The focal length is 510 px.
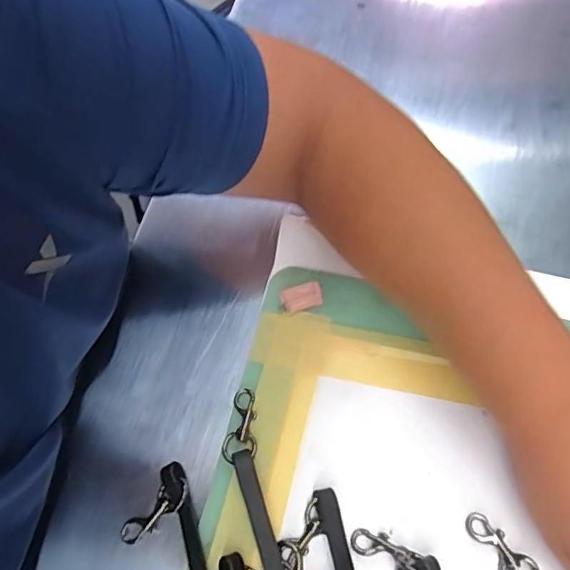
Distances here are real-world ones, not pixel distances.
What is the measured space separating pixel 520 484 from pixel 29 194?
1.009 ft

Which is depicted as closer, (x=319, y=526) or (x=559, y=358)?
(x=559, y=358)

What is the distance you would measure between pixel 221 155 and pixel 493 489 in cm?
27.2

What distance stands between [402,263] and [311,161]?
0.276 ft

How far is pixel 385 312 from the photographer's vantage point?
39.0cm

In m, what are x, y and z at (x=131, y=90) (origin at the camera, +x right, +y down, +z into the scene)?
(-0.075, -0.095, 0.252)

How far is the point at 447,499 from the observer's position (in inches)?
13.14

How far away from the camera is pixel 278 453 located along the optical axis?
13.67 inches

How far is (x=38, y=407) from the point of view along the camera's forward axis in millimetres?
305

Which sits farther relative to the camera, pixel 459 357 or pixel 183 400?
pixel 183 400

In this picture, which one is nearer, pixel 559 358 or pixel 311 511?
pixel 559 358

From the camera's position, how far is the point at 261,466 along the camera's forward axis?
343mm

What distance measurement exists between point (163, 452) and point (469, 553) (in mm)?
210

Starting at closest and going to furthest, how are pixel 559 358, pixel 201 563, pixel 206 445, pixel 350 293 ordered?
pixel 559 358 → pixel 201 563 → pixel 206 445 → pixel 350 293

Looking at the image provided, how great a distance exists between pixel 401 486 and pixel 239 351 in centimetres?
14.9

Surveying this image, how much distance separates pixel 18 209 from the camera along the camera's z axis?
0.802ft

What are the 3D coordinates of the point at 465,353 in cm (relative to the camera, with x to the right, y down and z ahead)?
(10.7, 4.0, 29.9)

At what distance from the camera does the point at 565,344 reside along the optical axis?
0.935 ft

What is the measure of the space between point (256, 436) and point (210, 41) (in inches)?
9.79

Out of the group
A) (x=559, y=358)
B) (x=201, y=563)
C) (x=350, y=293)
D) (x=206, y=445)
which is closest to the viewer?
(x=559, y=358)

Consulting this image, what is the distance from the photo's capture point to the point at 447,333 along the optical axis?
303 millimetres

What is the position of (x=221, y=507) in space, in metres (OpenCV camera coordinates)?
(-0.041, 0.144, 0.333)

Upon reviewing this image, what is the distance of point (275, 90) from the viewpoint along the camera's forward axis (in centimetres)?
30.7
